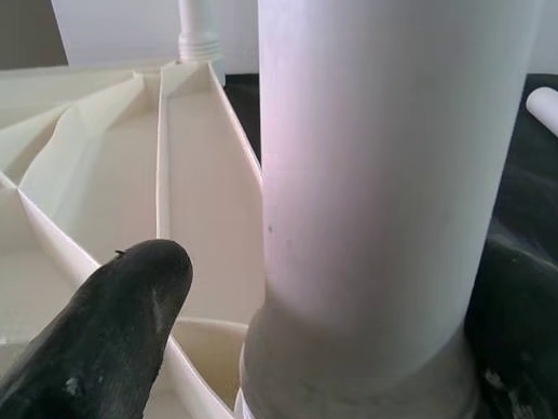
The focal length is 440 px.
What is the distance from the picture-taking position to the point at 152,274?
80 millimetres

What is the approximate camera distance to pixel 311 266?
0.07 metres

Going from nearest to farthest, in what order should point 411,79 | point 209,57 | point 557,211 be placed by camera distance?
point 411,79 → point 557,211 → point 209,57

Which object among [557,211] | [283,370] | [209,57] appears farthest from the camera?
[209,57]

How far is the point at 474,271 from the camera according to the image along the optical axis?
0.07 metres

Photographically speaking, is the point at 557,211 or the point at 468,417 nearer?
the point at 468,417

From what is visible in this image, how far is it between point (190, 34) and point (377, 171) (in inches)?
17.85

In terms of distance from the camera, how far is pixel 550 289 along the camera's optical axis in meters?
0.07

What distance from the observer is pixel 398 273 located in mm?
62

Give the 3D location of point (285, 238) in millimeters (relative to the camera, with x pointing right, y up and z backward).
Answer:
(1, -4, -67)

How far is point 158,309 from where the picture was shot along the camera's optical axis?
0.08 m

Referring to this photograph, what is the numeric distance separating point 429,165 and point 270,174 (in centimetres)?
2.4

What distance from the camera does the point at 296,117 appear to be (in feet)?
0.20

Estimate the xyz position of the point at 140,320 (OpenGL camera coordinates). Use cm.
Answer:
(-2.3, -1.8, -7.2)

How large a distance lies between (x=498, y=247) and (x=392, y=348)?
0.086 ft

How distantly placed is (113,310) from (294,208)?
0.03 metres

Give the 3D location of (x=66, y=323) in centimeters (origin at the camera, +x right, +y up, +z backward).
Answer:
(-3.1, -1.7, -6.3)

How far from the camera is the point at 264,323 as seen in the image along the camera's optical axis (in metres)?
0.08

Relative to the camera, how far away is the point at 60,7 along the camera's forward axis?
0.54 meters

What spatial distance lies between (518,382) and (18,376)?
7.1 centimetres

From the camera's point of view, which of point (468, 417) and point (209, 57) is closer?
point (468, 417)
